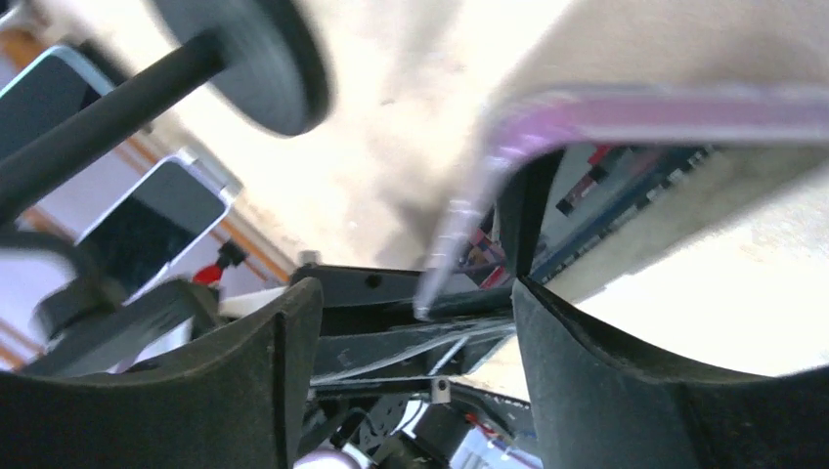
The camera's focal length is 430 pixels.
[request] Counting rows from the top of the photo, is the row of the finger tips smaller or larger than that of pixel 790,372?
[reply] Smaller
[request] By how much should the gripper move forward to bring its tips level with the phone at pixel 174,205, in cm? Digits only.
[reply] 20.3
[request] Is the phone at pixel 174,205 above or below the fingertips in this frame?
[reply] Above
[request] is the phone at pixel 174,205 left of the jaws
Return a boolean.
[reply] True
